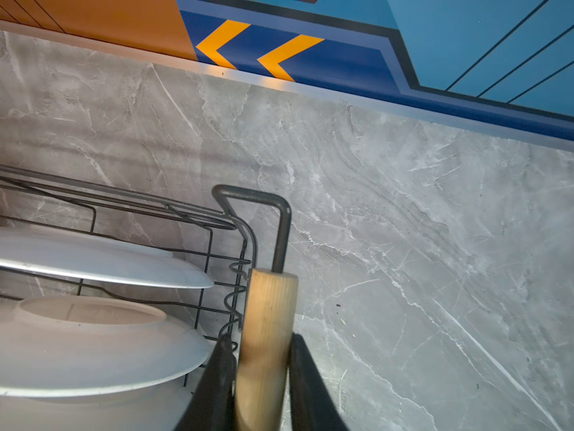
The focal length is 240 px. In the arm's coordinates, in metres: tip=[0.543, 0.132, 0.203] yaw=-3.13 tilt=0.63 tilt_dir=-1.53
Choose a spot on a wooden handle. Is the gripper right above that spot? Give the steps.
Wooden handle: pixel (270, 295)
Spot straight below the gripper: (262, 346)
Offset right in the image ~ 0.003 m
Offset up in the image ~ 0.021 m
Image right, in the arm's axes = (cos(yaw), sin(yaw)) = (cos(-3.13), sin(-3.13)) = (-1.000, -0.012)
Image up, in the arm's axes = (-sin(yaw), cos(yaw)) = (0.012, -1.000)
Move = offset right * image right + offset up * image up = 0.003 * (-1.000, -0.012) + 0.021 * (0.012, -1.000) = (-0.003, -0.021) m
Target = tip + move = (0.543, 0.132) + (-0.003, -0.021) = (0.540, 0.111) m
Length of the move = sqrt((-0.003)**2 + (-0.021)**2) = 0.021 m
Lined up (within 0.02 m)? 0.021 >= 0.02, so no
